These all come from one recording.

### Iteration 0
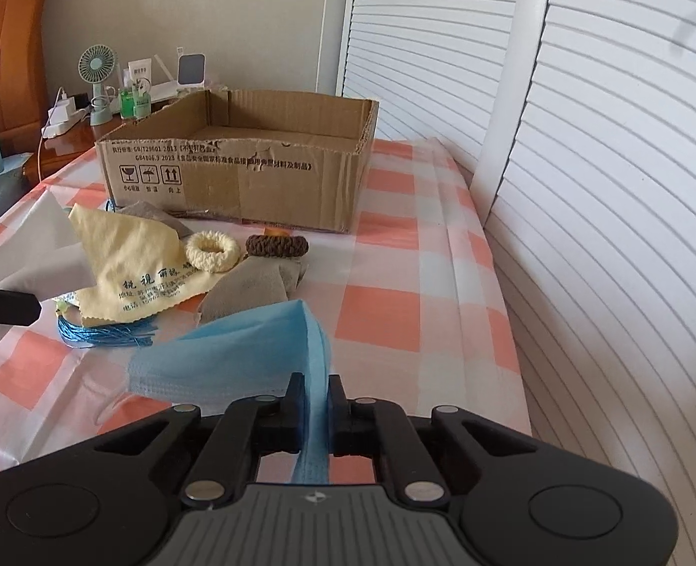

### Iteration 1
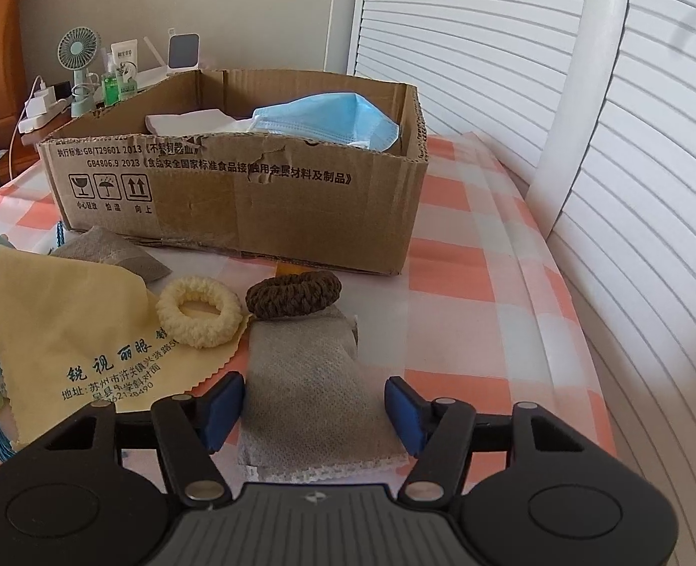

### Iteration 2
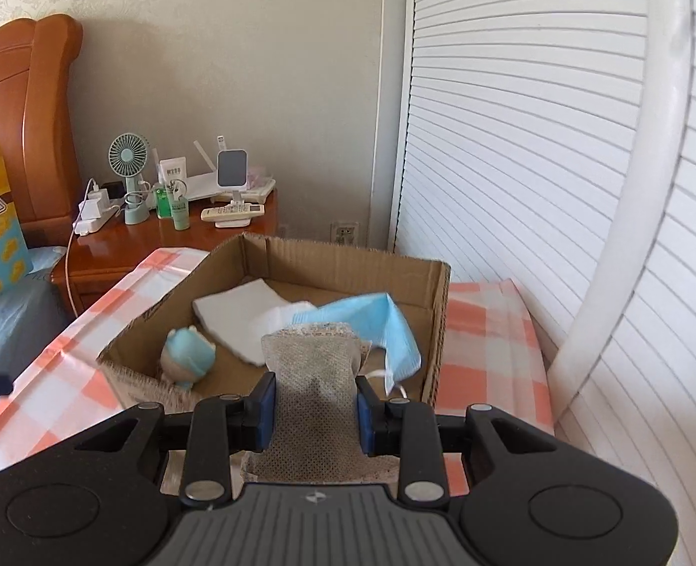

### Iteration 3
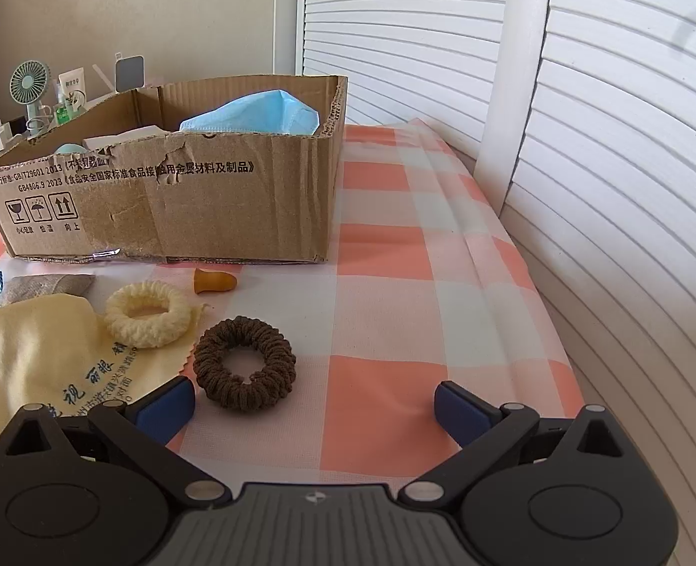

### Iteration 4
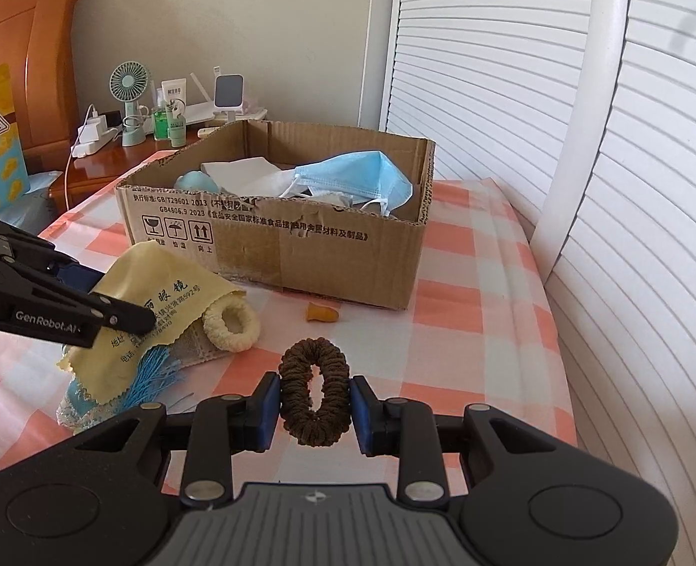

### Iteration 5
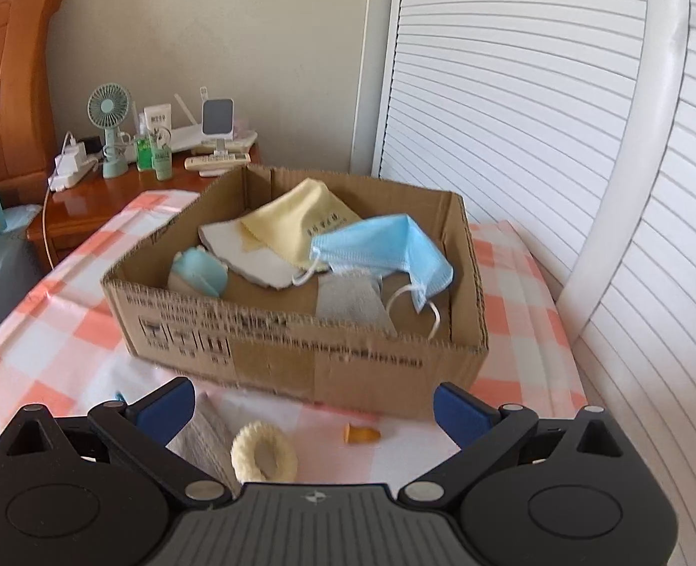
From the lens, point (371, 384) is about 22.3 centimeters away.
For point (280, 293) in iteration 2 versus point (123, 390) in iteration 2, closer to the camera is point (123, 390) in iteration 2.
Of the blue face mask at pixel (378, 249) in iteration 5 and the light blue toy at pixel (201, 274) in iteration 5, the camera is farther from the blue face mask.
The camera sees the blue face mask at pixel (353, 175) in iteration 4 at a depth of 37.5 centimeters.
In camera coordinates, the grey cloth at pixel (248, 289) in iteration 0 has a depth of 23.7 centimeters.
